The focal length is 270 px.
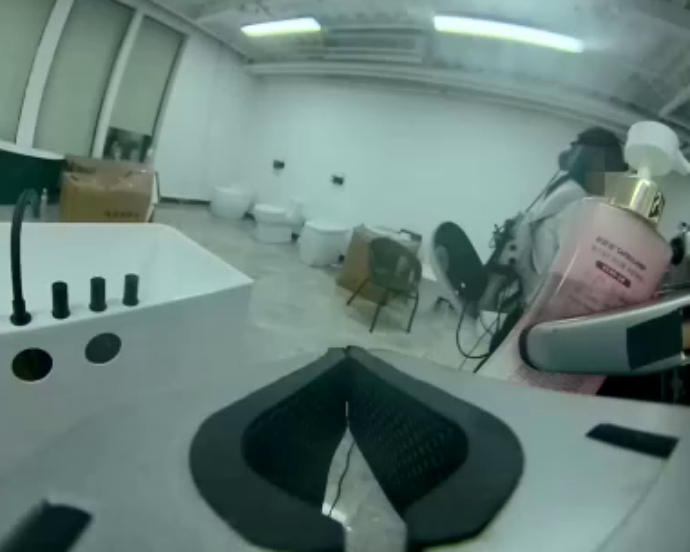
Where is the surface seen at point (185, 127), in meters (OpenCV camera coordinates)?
(-2.518, -2.222, 3.451)

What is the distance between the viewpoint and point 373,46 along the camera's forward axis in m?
2.423

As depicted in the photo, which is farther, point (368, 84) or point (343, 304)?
point (368, 84)

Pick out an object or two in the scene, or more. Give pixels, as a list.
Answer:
- bottle (600,277)

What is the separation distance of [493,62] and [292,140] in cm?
306.2

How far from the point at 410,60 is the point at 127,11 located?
3.827m

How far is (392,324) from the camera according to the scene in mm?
2447

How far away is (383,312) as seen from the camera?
266.8 centimetres

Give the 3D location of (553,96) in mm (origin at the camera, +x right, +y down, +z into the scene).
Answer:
(2176, -1702, 2009)

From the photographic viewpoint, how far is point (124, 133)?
2817mm

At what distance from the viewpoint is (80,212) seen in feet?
5.723

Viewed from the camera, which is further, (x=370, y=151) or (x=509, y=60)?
(x=370, y=151)

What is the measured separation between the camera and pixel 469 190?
2980mm

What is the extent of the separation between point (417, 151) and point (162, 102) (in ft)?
12.475

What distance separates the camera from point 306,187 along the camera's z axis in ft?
12.931

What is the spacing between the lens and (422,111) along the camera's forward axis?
2.984 metres

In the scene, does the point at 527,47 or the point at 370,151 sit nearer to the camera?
the point at 527,47

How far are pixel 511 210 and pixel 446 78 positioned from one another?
66.44 inches
